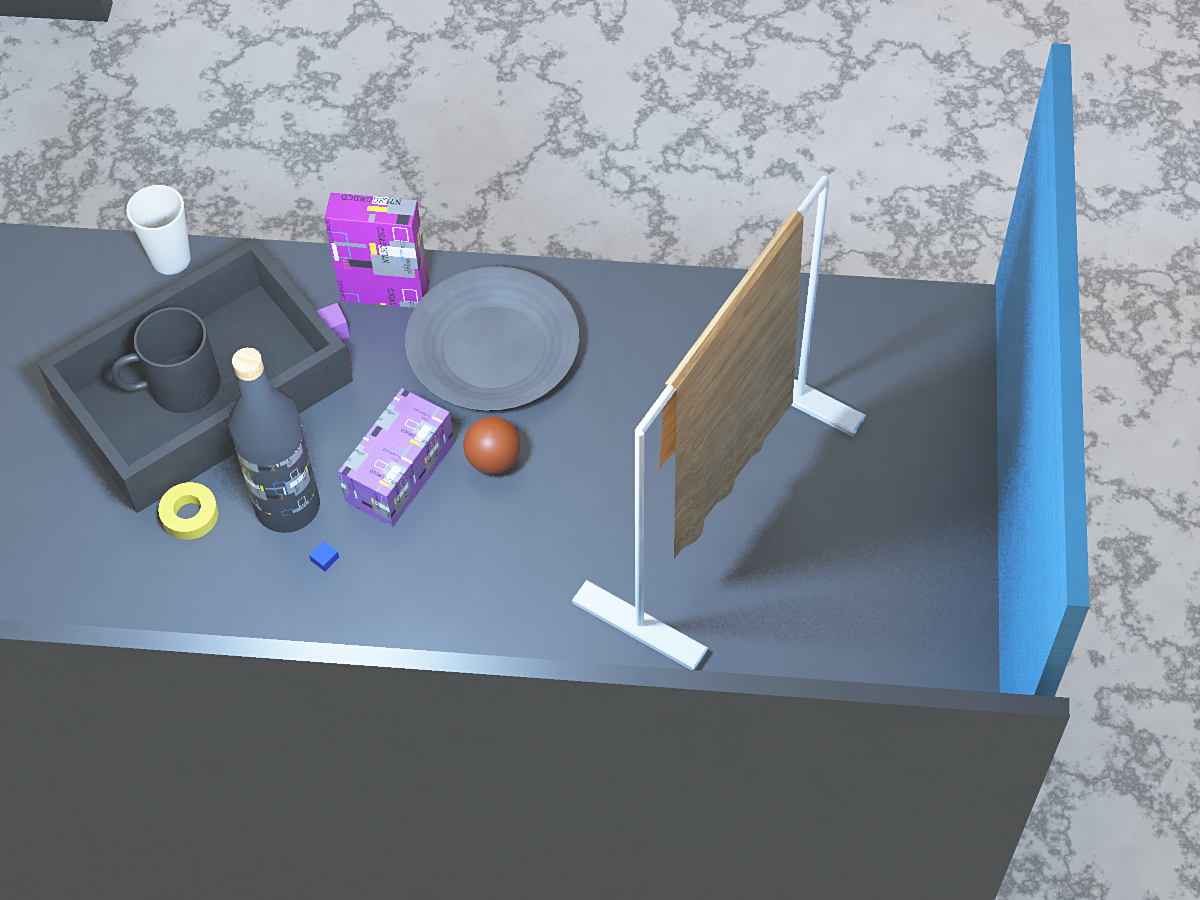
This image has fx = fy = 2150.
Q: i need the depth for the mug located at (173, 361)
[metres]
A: 2.59
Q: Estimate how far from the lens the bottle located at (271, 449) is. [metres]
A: 2.32
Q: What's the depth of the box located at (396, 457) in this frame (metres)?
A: 2.44
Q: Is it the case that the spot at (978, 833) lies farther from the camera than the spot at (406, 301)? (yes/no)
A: No.
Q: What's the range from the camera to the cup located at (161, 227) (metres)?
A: 2.57
